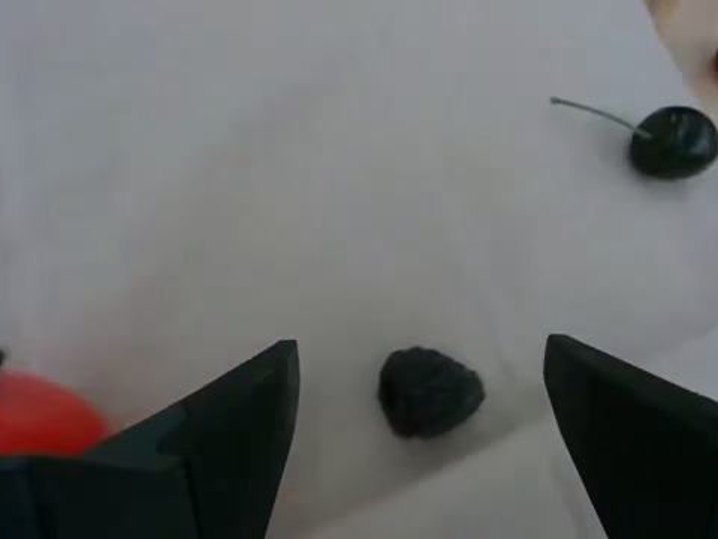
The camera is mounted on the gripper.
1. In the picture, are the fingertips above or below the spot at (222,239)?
In the picture, the fingertips are below the spot at (222,239).
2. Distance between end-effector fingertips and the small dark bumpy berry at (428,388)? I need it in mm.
I estimate 19 millimeters.
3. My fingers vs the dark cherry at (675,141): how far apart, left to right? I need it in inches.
3.4 inches right to line up with the dark cherry at (675,141).
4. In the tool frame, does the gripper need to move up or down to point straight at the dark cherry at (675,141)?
To aim directly at the dark cherry at (675,141), the end effector must shift, in its own frame, up.
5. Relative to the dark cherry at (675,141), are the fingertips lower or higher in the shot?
In the shot, the fingertips appear lower than the dark cherry at (675,141).
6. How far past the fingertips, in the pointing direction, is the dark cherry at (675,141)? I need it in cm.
Around 6.3 centimeters forward.
